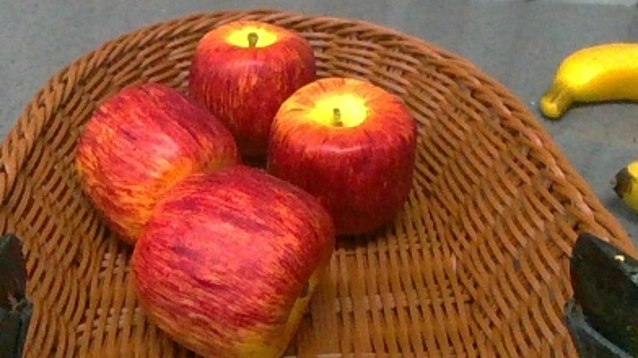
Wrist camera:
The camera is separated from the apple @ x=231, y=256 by 21.6 centimeters.
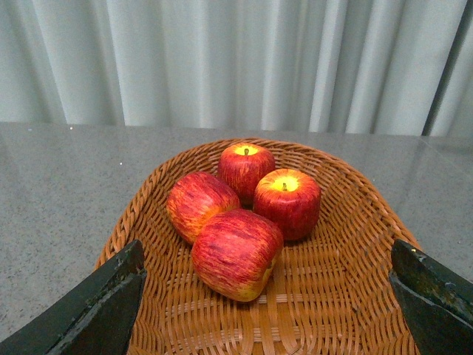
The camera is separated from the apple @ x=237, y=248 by 21.7 centimeters.
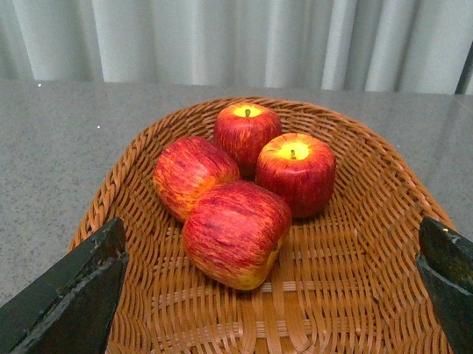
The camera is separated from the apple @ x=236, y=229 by 21.7 centimeters.
